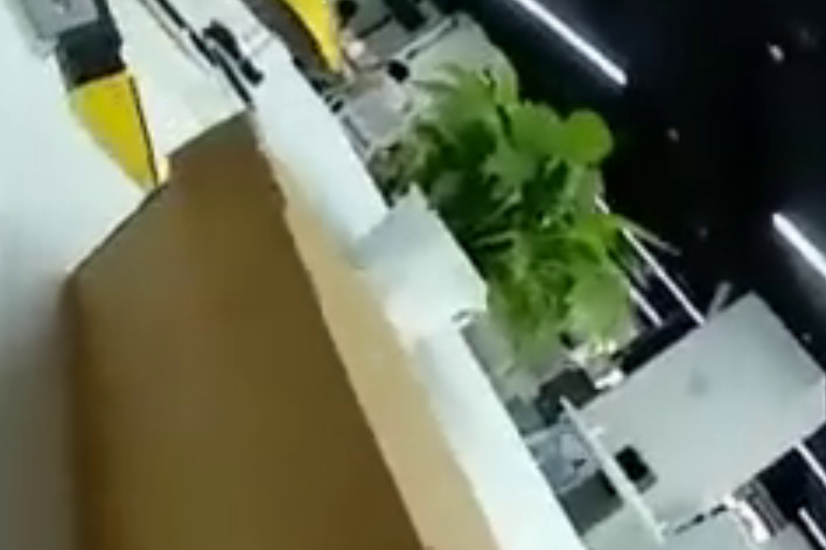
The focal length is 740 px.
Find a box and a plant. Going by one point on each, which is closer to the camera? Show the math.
Box: at (274, 499), depth ≈ 18.5 cm
Plant: at (509, 169), depth ≈ 74.3 cm
Compare the depths: 18.5 < 74.3
Closer to the camera: box
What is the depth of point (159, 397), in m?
0.225
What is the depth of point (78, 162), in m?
0.362
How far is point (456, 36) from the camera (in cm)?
496.4
